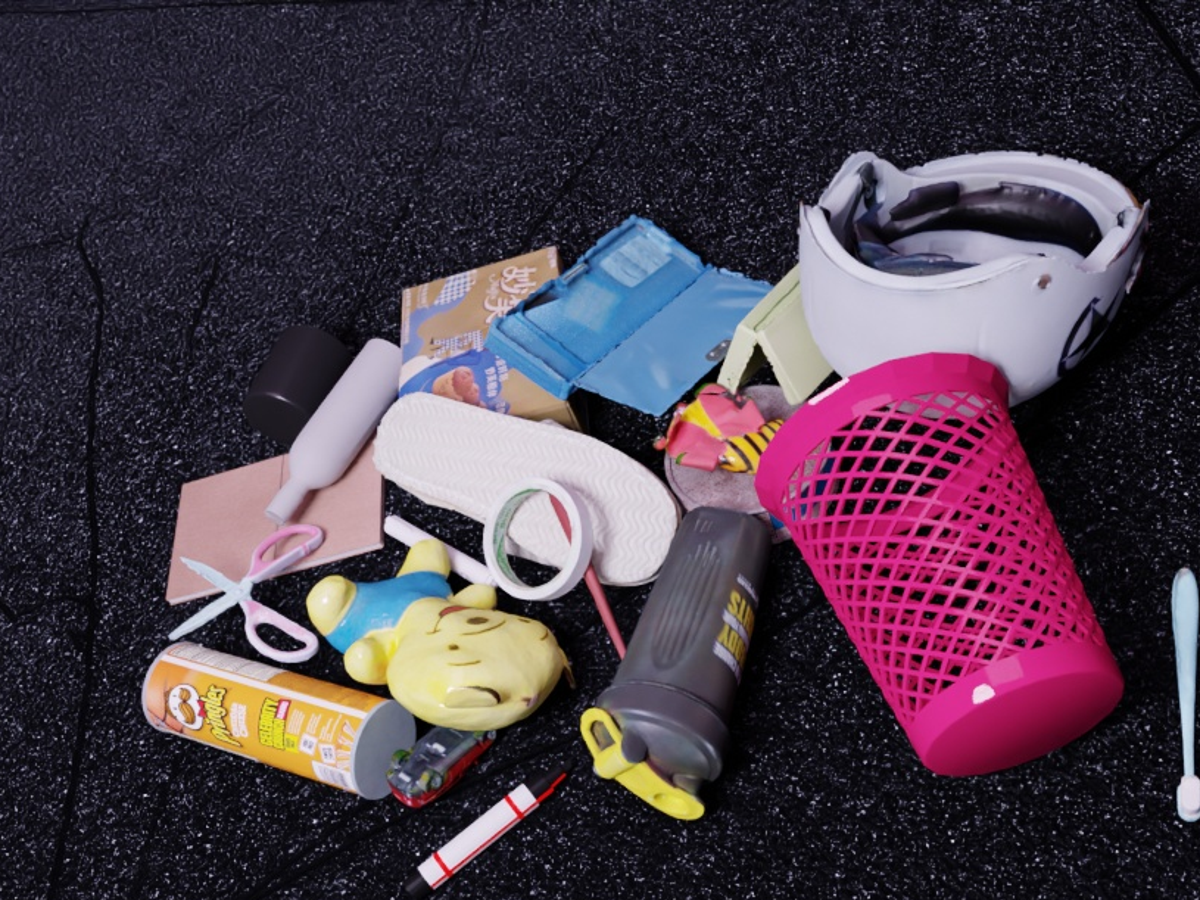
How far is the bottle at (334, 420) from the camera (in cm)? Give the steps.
Edges: (398, 346), (272, 522)
Physical size ≈ 19.5 cm
Size in the image = √((398 − 272)² + (522 − 346)²) = 216 px
Focal length ≈ 1350 px
Depth = focal length × physical size / size in the image = 1350 × 19.5 / 216 = 121.9 cm
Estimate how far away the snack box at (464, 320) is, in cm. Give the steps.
Edges: (552, 246), (553, 421)
Physical size ≈ 15.7 cm
Size in the image = √((553 − 552)² + (421 − 246)²) = 175 px
Depth = focal length × physical size / size in the image = 1350 × 15.7 / 175 = 121.1 cm
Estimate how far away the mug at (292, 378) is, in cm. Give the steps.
Edges: (327, 331), (256, 430)
Physical size ≈ 11.6 cm
Size in the image = √((327 − 256)² + (430 − 331)²) = 122 px
Depth = focal length × physical size / size in the image = 1350 × 11.6 / 122 = 128.4 cm
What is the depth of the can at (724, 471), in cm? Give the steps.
Edges: (772, 385), (772, 540)
Physical size ≈ 12.2 cm
Size in the image = 540 − 385 = 155 px
Depth = focal length × physical size / size in the image = 1350 × 12.2 / 155 = 106.3 cm
